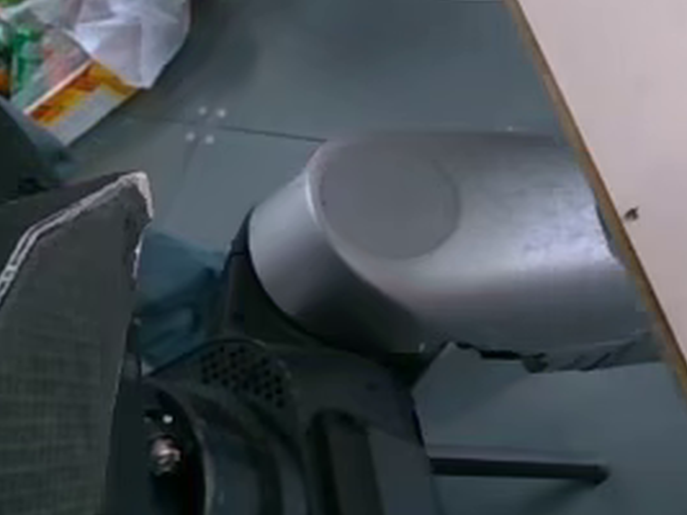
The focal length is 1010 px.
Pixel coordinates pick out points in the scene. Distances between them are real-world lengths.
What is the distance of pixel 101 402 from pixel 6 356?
2.0 centimetres

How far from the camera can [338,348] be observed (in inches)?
14.93

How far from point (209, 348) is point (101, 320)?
0.813 feet

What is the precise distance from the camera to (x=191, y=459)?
0.898ft

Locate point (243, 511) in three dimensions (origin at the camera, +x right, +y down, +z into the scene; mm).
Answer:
(-26, 66, 279)

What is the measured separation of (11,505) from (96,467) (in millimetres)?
17

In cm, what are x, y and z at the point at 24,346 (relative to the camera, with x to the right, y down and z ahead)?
(-2.3, 0.6, 7.7)

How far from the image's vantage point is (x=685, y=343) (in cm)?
17.4

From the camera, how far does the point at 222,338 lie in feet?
1.135

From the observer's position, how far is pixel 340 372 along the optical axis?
1.176 ft

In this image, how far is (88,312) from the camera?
91mm

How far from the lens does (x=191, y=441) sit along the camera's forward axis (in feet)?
0.904

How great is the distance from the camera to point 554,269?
1.303 feet

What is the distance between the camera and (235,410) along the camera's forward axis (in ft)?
1.011

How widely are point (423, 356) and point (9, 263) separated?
1.072 feet

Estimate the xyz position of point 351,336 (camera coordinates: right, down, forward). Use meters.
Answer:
(0.003, 0.028, 0.386)
